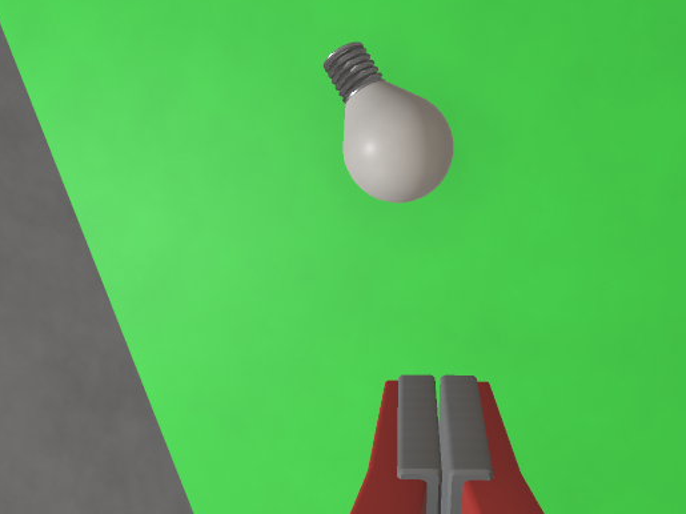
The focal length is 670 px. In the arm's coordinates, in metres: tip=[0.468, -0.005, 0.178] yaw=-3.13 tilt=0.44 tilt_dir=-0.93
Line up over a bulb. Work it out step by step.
Bulb: at (388, 131)
Where the gripper would land: (537, 271)
Gap right in the image ≈ -0.068 m
Gap up in the image ≈ 0.072 m
Image right, in the arm's axes = (cos(yaw), sin(yaw)) = (cos(-3.13), sin(-3.13)) = (-1.000, -0.012)
Image up, in the arm's axes = (-sin(yaw), cos(yaw)) = (0.012, -1.000)
Move = gap right × image right + gap up × image up = -0.068 × (-1.000, -0.012) + 0.072 × (0.012, -1.000) = (0.069, -0.071) m
New position = tip + move = (0.468, -0.005) + (0.069, -0.071) = (0.537, -0.076) m
Distance to move = √(0.069² + (-0.071)²) = 0.099 m
Lined up before moving (within 0.02 m)? 0.099 ≥ 0.02, so no
